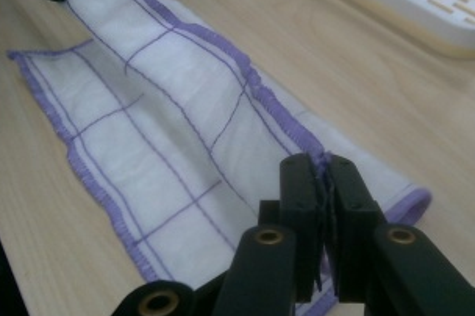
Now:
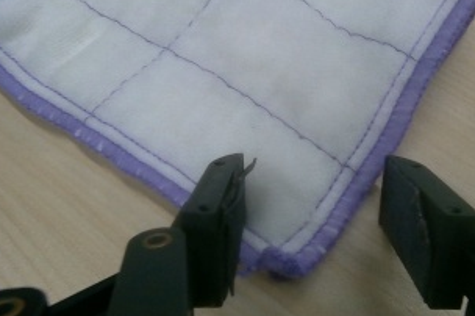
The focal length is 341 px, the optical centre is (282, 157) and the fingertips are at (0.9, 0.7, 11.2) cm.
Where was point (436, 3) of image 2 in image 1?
[399, 188]
